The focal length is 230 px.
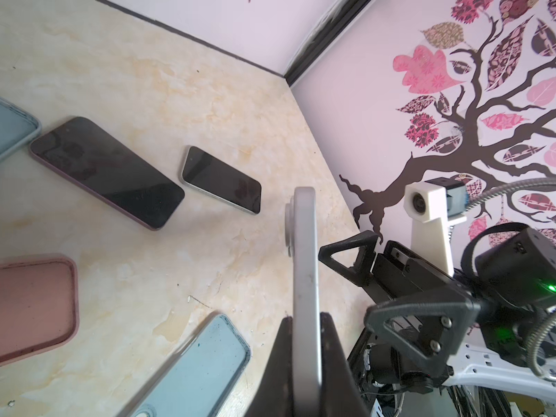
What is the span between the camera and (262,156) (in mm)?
522

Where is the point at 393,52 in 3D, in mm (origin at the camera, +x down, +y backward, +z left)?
(-410, -608, -327)

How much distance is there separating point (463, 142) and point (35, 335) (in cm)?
79.2

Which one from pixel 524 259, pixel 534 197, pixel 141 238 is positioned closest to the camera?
pixel 524 259

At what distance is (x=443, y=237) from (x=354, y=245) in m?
0.09

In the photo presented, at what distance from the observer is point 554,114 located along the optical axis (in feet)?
1.41

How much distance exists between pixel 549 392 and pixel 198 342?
51.4 cm

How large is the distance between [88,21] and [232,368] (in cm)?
50.8

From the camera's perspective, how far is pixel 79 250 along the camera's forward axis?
264mm

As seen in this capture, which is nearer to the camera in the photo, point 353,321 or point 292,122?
point 353,321

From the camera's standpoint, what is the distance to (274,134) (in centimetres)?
59.0

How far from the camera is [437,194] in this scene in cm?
19.3

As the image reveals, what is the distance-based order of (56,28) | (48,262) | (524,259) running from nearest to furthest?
1. (524,259)
2. (48,262)
3. (56,28)

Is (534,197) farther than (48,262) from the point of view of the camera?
Yes

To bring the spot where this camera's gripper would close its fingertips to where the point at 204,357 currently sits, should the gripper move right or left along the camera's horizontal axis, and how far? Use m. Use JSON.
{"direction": "left", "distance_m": 0.096}

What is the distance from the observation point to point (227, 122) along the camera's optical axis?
0.49 metres

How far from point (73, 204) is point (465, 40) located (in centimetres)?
80.5

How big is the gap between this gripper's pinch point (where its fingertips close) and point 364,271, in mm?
211

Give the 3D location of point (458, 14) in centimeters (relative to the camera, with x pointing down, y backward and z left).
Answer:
(-44.4, -50.3, -44.0)

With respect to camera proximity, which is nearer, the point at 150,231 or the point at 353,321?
the point at 150,231

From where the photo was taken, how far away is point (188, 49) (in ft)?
1.63

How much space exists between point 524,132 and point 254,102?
0.64 meters

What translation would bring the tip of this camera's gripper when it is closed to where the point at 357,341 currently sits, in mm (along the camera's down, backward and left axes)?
(216, -393, -160)

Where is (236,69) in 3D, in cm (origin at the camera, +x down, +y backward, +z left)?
(-33.2, -59.5, 10.1)

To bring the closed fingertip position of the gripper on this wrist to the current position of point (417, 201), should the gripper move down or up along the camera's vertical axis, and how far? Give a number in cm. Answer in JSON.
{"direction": "up", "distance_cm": 5.4}

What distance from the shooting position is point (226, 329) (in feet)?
1.07

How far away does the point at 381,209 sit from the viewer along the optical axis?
708 mm
